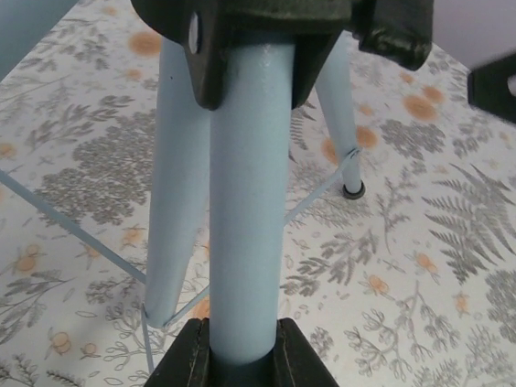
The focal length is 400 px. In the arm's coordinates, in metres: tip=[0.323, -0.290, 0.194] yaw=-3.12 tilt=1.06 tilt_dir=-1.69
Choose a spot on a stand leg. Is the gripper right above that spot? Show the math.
Stand leg: pixel (250, 121)
Where the gripper would land: (241, 340)
Offset right in the picture ≈ -0.010 m (as if seen from straight overhead; perspective puts the point's pixel right of the landing spot)
Offset up in the picture ≈ 0.020 m
Picture right, in the arm's axes = (cos(yaw), sin(yaw)) = (cos(-3.12), sin(-3.12)) = (-1.000, -0.022)
Picture up, in the arm's axes = (-sin(yaw), cos(yaw)) = (0.022, -1.000)
Move = offset right × picture right + offset up × picture up = -0.010 × (-1.000, -0.022) + 0.020 × (0.022, -1.000) = (0.010, -0.020) m
New position = tip + move = (0.323, -0.290) + (0.010, -0.020) = (0.333, -0.310) m
Distance to move = √(0.010² + (-0.020)²) = 0.022 m
Lined up (within 0.02 m)? 0.022 ≥ 0.02, so no
